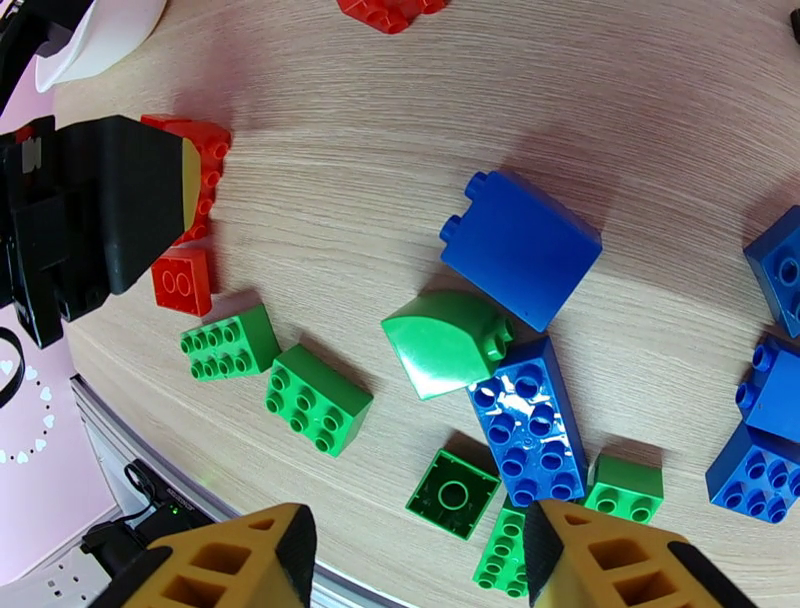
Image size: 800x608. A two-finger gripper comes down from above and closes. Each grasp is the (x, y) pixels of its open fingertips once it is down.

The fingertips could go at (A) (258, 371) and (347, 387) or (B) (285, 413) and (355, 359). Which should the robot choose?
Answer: B

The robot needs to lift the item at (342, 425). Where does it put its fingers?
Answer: [[290, 326], [354, 458]]

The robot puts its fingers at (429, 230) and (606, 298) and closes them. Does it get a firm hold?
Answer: Yes

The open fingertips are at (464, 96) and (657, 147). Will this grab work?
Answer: No

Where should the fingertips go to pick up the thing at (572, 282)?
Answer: [[457, 149], [599, 325]]

